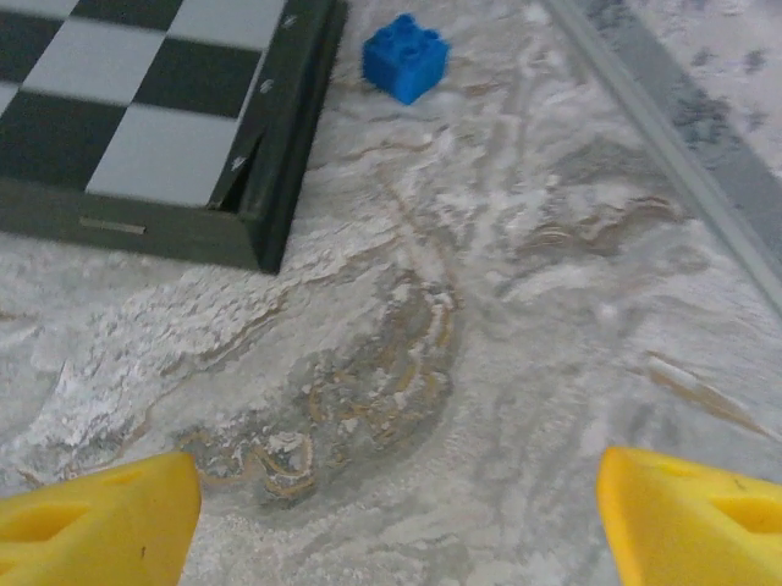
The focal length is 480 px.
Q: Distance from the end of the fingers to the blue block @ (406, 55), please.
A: 20.4 centimetres.
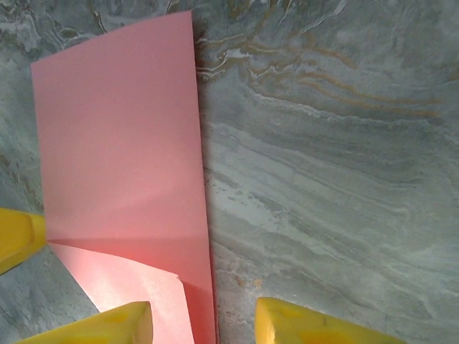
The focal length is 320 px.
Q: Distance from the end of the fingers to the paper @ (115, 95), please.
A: 11.4 centimetres.
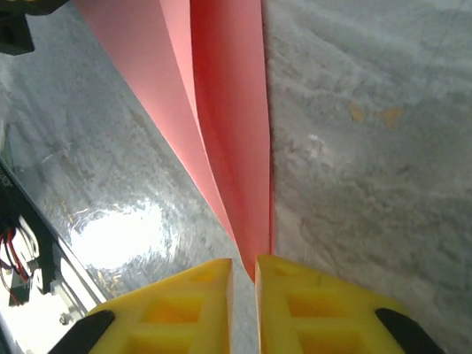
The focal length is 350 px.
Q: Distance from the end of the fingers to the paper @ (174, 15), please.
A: 8.0 centimetres.
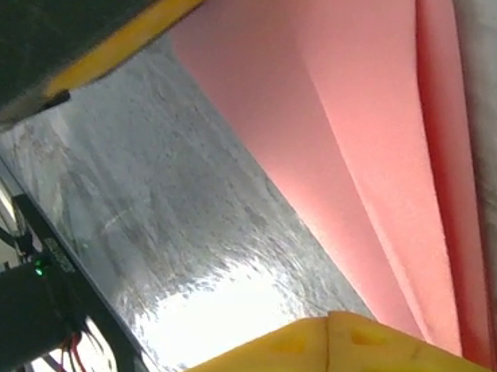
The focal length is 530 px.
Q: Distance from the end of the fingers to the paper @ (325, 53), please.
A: 5.6 centimetres.
